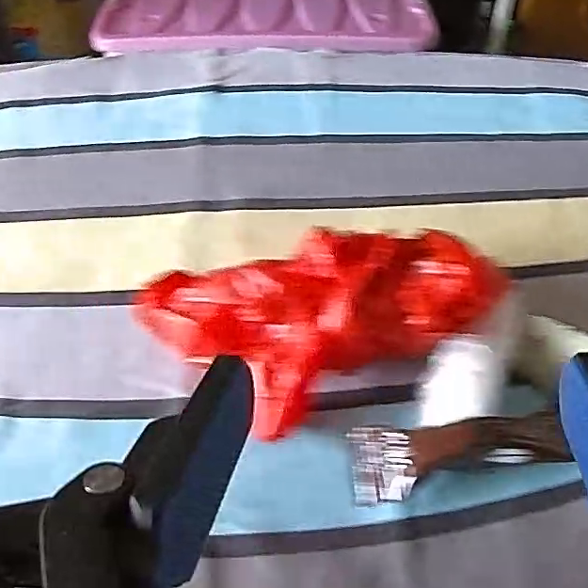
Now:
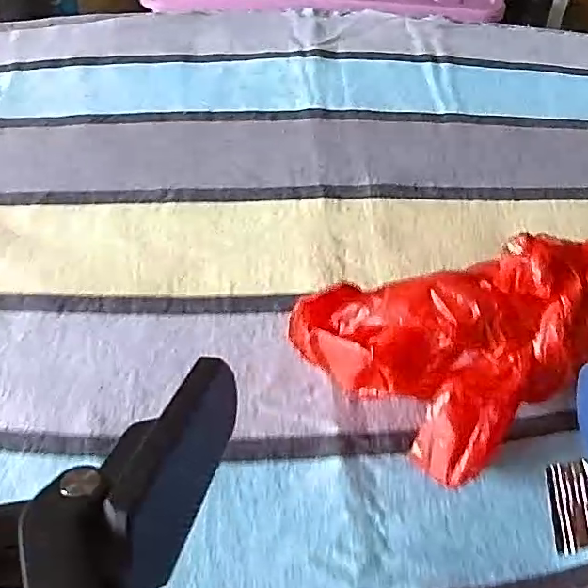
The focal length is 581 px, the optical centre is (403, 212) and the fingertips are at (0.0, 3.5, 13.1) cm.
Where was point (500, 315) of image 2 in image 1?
[301, 295]
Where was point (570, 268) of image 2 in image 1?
[360, 255]
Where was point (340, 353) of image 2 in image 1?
[175, 327]
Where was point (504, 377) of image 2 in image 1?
[301, 347]
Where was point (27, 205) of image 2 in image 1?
out of view
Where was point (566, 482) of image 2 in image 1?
[366, 443]
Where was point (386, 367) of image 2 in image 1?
[210, 339]
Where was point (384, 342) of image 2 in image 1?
[206, 317]
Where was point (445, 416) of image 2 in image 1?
[261, 382]
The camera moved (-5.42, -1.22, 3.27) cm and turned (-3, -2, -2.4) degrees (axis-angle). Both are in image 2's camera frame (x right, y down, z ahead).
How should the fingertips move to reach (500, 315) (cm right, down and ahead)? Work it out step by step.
Same point in image 1: (301, 295)
Lens distortion: small
With the camera's turn undone = (301, 295) rotated by (3, 2, 2.4) degrees = (320, 260)
Parallax in x = 320 - 500 = -180 px
Pixels from centre = 320 - 403 = -83 px
Depth = (focal length · move right - pixels from centre · move ahead) / parallax = (581 · (-5.42) - (-83) · 3.27) / (-180) = (-3149.02 - (-271.41)) / (-180) = -2877.61 / (-180) = 16.0 cm
Right of the camera = (x - centre x) · depth / focal length = (500 - 403) · 16.0 / 581 = 2.7 cm
Down from the camera = (y - centre y) · depth / focal length = (315 - 212) · 16.0 / 581 = 2.8 cm
Offset = (right, down, depth) - fingertips = (2.7, 2.8, 16.0) - (0.0, 3.5, 13.1) = (2.7, -0.7, 2.9) cm
Between the fingers? no
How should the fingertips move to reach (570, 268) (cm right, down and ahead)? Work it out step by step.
Same point in image 1: (360, 255)
Lens distortion: small
With the camera's turn undone = (360, 255) rotated by (3, 2, 2.4) degrees = (379, 223)
Parallax in x = 379 - 570 = -191 px
Pixels from centre = 379 - 403 = -24 px
Depth = (focal length · move right - pixels from centre · move ahead) / parallax = (581 · (-5.42) - (-24) · 3.27) / (-191) = (-3149.02 - (-78.48)) / (-191) = -3070.54 / (-191) = 16.1 cm
Right of the camera ≈ 4.8 cm
Down from the camera ≈ 1.6 cm
Offset = (right, down, depth) - fingertips = (4.8, 1.6, 16.1) - (0.0, 3.5, 13.1) = (4.8, -1.9, 3.0) cm
Between the fingers? no
